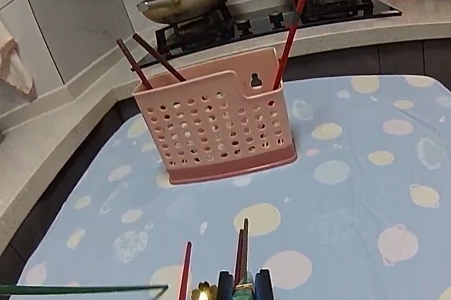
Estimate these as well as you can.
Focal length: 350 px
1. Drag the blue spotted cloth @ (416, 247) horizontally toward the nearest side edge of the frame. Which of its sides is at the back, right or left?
left
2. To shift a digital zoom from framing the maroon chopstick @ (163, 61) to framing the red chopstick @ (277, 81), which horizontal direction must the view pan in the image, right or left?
right
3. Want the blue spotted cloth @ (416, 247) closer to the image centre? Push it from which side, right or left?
right
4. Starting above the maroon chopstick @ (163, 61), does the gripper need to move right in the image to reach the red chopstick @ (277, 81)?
yes
